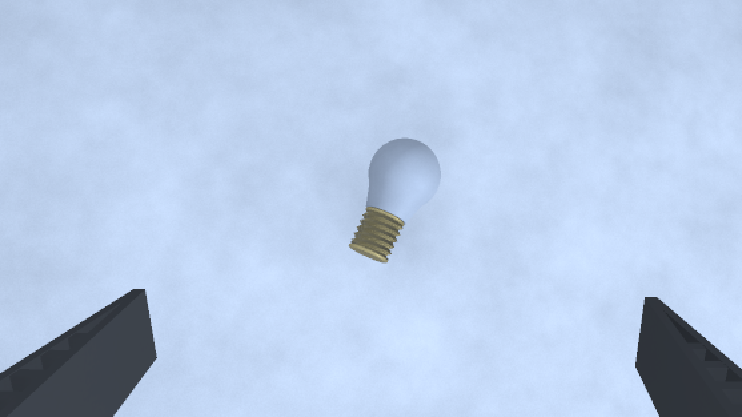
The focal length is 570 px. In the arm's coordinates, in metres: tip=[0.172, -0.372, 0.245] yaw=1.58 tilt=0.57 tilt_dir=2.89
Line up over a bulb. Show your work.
Bulb: pixel (394, 195)
Going straight down, the gripper lands at: (359, 319)
Gap right in the image ≈ 0.016 m
Gap up in the image ≈ 0.071 m
Image right, in the arm's axes = (cos(yaw), sin(yaw)) = (cos(1.58), sin(1.58)) = (-0.009, 1.000)
Image up, in the arm's axes = (-sin(yaw), cos(yaw)) = (-1.000, -0.009)
Move = gap right × image right + gap up × image up = 0.016 × (-0.009, 1.000) + 0.071 × (-1.000, -0.009) = (-0.071, 0.015) m
Goal = tip + move = (0.172, -0.372) + (-0.071, 0.015) = (0.101, -0.357) m
Distance to move = √((-0.071)² + 0.015²) = 0.073 m
Lined up before moving (within 0.02 m)? 0.073 ≥ 0.02, so no
